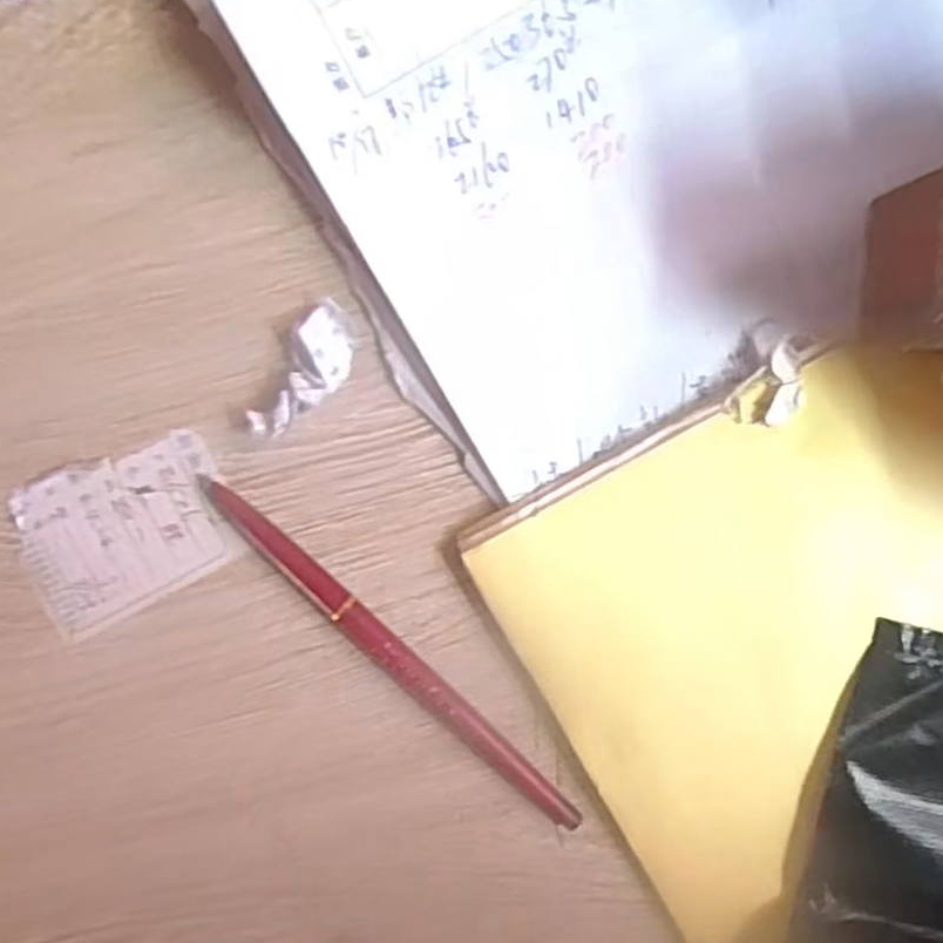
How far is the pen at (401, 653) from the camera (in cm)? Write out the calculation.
Opposite edges: (202, 479), (577, 829)
Physical span across the view ≈ 14.8 cm
Span in pixels = √((577 - 202)² + (829 - 479)²) = 513 px
Focal length ≈ 880 px
Distance = focal length × physical span / span in pixels = 880 × 14.8 / 513 = 25.4 cm
